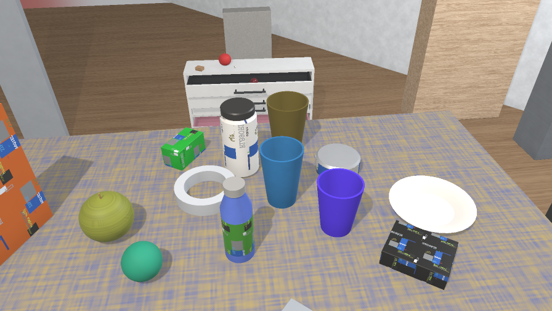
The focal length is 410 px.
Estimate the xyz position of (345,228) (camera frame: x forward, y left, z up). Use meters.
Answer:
(0.638, -0.110, -0.114)

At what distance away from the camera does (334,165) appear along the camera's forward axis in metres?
0.746

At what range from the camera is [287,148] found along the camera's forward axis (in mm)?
698

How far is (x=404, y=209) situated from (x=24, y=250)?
0.616 meters

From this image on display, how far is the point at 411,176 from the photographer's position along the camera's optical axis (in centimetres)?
74.1

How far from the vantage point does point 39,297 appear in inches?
22.29

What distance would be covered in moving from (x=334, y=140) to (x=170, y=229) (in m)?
0.392

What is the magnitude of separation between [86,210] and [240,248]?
23.8 centimetres

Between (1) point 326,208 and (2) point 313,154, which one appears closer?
(1) point 326,208

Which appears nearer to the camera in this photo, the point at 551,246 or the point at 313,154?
the point at 551,246

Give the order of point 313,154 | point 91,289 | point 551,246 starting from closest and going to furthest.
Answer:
point 91,289 → point 551,246 → point 313,154

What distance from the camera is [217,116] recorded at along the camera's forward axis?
2.350 meters

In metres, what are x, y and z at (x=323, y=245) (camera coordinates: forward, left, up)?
(0.638, -0.075, -0.141)

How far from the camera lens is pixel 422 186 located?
733mm

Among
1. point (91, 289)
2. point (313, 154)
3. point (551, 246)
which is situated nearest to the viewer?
point (91, 289)

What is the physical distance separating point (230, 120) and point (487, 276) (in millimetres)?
464

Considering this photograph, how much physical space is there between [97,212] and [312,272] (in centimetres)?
33.0

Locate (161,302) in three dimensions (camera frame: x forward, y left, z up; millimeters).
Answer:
(559, 157, -201)

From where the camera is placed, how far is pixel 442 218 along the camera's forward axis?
0.677 meters

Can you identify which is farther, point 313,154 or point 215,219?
point 313,154

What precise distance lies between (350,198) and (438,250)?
14.9cm

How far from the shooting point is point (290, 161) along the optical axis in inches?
24.97

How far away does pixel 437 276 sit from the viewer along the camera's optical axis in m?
0.562
